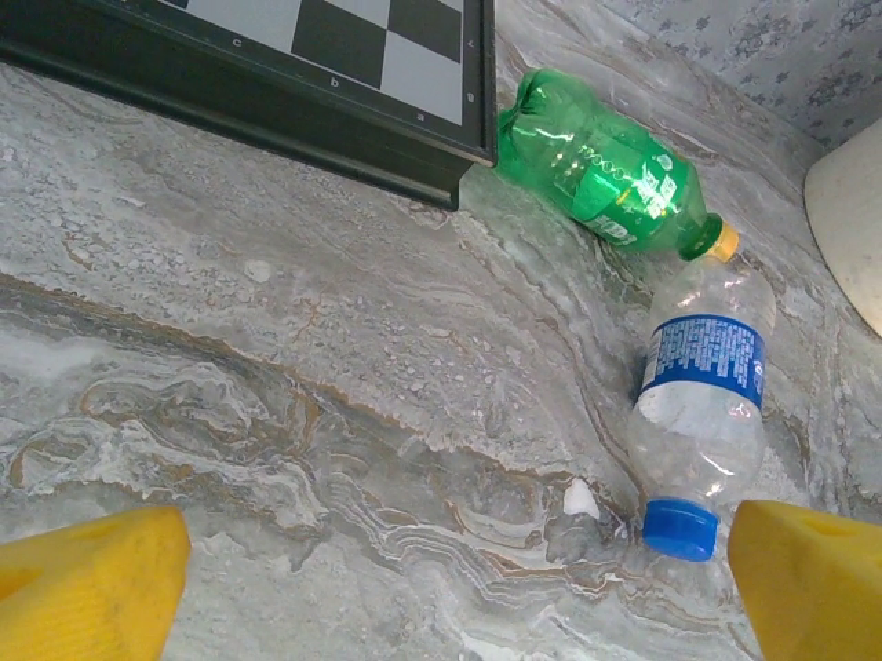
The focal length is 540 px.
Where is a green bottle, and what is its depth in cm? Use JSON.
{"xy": [607, 165], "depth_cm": 27.8}
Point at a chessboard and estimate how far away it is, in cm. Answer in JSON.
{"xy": [276, 55], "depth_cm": 21.5}
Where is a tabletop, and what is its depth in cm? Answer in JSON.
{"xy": [276, 358], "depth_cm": 21.2}
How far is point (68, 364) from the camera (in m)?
0.179
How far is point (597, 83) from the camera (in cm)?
40.1
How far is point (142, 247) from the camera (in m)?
0.204
